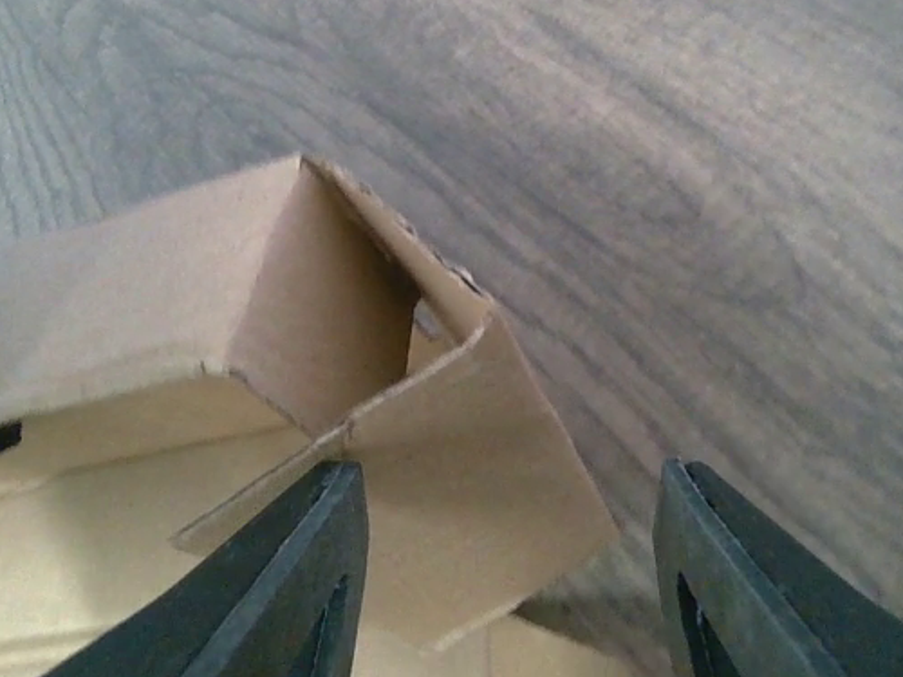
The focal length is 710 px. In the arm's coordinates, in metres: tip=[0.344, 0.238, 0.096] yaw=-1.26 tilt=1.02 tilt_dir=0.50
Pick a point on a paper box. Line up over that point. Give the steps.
Paper box: pixel (195, 347)
Going straight down, the gripper lands at: (612, 577)
Error right in the picture ≈ -0.039 m
Error up in the picture ≈ 0.018 m
Picture right, in the arm's axes = (cos(yaw), sin(yaw)) = (cos(-1.26), sin(-1.26)) = (0.306, -0.952)
Picture up, in the arm's axes = (-sin(yaw), cos(yaw)) = (0.952, 0.306)
Move = error right * picture right + error up * picture up = -0.039 * (0.306, -0.952) + 0.018 * (0.952, 0.306) = (0.005, 0.043) m
Goal = tip + move = (0.344, 0.238) + (0.005, 0.043) = (0.349, 0.281) m
Length of the move = sqrt(0.005^2 + 0.043^2) = 0.043 m
Lined up to begin with (within 0.02 m)? 0.043 >= 0.02, so no
